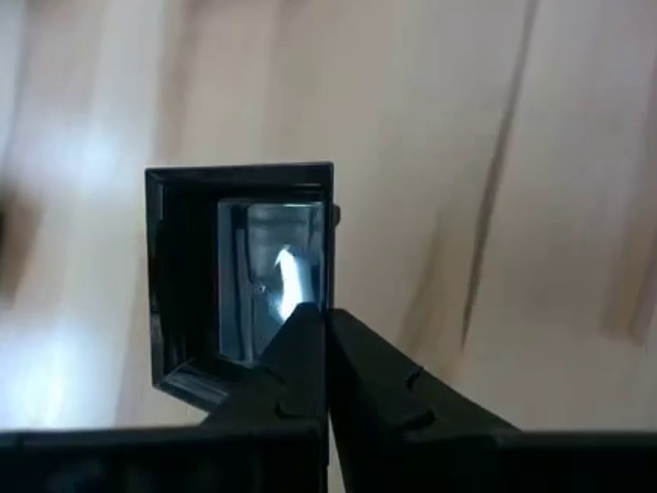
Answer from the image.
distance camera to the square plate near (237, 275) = 5 in.
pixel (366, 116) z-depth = 7 in.
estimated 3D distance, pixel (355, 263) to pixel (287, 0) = 4 in.
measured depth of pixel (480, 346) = 6 in.
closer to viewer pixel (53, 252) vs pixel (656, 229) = Pixel (656, 229).
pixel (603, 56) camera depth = 6 in.
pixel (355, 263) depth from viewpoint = 7 in.
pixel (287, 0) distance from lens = 7 in.
